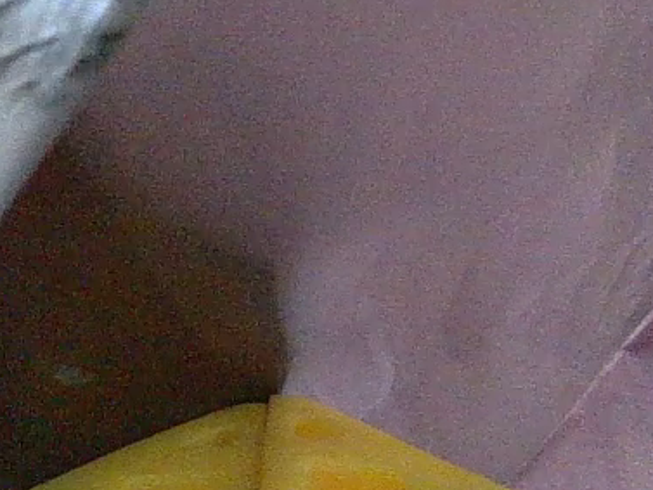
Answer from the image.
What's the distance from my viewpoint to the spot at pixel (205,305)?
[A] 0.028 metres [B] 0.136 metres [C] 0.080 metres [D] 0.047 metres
C
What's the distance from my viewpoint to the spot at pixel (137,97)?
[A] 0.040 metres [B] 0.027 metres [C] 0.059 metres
C
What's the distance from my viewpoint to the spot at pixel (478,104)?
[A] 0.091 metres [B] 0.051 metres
A
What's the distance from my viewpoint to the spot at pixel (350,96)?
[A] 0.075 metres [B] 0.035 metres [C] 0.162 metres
A
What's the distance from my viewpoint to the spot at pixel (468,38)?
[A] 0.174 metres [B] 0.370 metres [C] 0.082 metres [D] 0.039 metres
C
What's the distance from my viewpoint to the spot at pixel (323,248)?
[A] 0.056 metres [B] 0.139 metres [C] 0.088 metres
C
